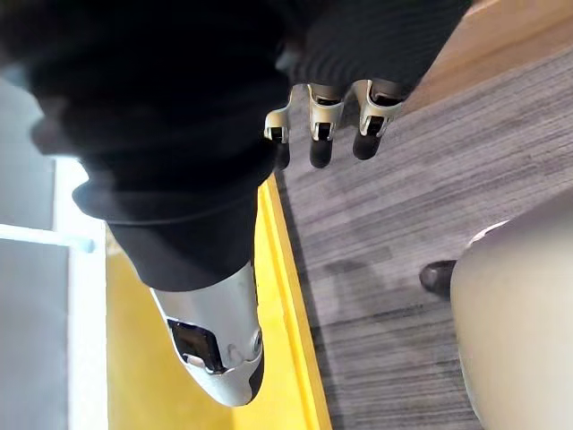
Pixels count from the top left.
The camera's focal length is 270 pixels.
Q: The spot at (475, 143) — depth in millimetres? Format: JSON
A: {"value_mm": 557}
Q: please estimate depth for the spot at (440, 326)
In millimetres, please. Format: JSON
A: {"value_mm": 523}
Q: the depth at the spot at (219, 285) in millimetres? Format: JSON
A: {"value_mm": 72}
Q: Give me the range from the camera to the spot at (529, 240). In millimetres, please. Format: JSON
A: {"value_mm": 134}
Q: Find the real distance, not the image one, between the spot at (219, 285) and the spot at (475, 143). In millimetres, please. Format: JSON
A: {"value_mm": 666}
